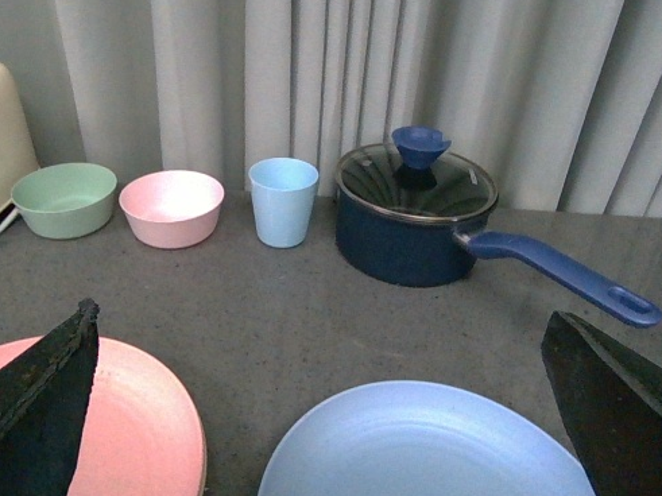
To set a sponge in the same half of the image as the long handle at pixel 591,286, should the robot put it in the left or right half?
right
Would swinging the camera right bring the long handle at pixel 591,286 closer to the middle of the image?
yes
